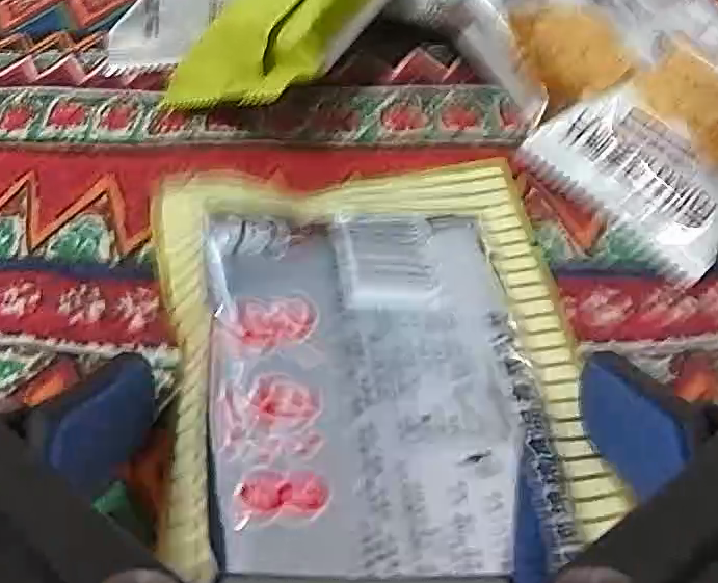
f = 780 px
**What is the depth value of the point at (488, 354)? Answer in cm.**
Approximately 15.2 cm.

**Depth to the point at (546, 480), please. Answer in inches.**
The depth is 5.3 in.

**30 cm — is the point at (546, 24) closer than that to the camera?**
Yep.

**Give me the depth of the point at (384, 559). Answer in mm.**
120 mm from the camera.

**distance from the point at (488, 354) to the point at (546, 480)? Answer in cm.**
About 2.9 cm apart.

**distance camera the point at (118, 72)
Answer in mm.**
It's roughly 252 mm from the lens.

